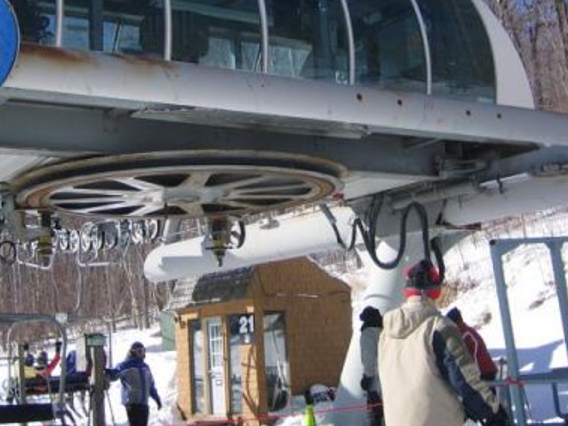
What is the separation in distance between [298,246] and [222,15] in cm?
657

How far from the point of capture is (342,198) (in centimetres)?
1343

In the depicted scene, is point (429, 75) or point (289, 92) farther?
point (429, 75)

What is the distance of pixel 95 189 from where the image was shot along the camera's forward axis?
32.3 feet

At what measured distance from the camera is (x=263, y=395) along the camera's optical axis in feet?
56.3

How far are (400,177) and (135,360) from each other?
3.89 meters

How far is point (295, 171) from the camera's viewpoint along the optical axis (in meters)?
9.51

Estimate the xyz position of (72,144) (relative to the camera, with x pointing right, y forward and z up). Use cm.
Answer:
(-193, 871, 62)

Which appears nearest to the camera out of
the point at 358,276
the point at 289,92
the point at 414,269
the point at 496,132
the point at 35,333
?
the point at 414,269

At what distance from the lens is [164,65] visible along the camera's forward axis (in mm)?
6354

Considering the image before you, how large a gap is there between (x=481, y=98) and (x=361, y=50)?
6.52 ft

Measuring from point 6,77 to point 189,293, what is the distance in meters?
14.7

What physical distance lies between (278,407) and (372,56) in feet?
33.4

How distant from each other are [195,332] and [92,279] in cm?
2811

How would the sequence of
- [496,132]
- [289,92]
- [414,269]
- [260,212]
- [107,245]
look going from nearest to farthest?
[414,269] < [289,92] < [496,132] < [260,212] < [107,245]

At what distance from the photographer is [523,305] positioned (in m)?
23.0

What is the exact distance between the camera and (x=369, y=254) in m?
13.3

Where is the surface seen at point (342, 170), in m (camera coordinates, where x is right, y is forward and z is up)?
(0.62, 10.15, 0.45)

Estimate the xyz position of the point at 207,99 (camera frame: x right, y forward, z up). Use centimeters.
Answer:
(-52, 656, 78)

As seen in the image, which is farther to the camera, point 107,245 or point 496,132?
point 107,245

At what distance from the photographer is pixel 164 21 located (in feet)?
26.6

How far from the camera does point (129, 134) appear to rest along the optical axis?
902 centimetres

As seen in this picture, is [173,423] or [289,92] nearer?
[289,92]
